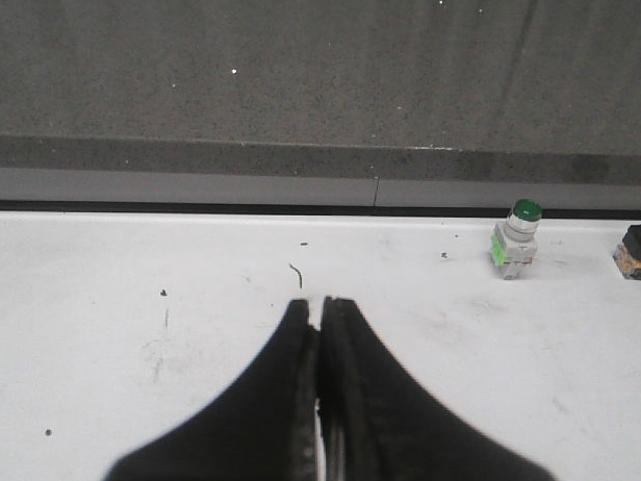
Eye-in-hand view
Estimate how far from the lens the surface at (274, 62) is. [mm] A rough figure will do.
624
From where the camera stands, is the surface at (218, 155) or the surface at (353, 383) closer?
surface at (353, 383)
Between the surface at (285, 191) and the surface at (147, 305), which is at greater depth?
surface at (285, 191)
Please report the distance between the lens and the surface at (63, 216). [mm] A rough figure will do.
542
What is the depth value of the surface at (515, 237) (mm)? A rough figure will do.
472
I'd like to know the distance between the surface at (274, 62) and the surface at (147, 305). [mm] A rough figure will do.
335
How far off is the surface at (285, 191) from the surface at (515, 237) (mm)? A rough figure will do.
236
